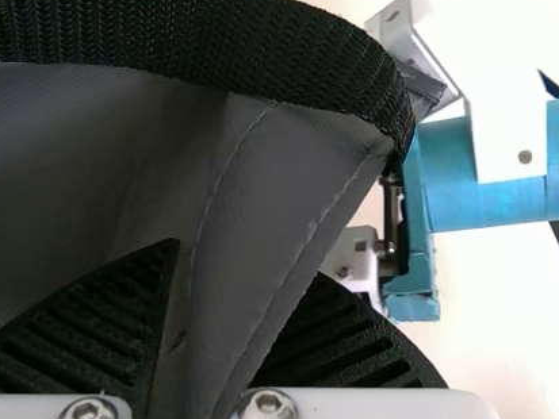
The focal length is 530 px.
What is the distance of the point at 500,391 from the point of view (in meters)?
0.447

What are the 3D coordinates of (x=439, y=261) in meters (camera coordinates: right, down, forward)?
(0.133, 0.044, 0.453)

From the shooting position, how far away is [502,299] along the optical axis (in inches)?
18.68

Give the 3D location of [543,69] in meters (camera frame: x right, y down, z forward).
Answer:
(0.285, -0.152, 0.588)

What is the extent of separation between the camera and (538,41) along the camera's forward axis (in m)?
0.597

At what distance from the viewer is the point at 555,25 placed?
621 millimetres

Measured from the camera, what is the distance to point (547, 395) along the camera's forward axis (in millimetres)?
470

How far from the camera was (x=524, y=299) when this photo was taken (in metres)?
0.486

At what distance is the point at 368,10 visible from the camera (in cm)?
48.9

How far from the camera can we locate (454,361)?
1.421 feet

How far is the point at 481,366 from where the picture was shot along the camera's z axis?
0.445m

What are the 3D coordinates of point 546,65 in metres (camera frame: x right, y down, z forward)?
(0.290, -0.157, 0.592)

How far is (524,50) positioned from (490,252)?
242 mm
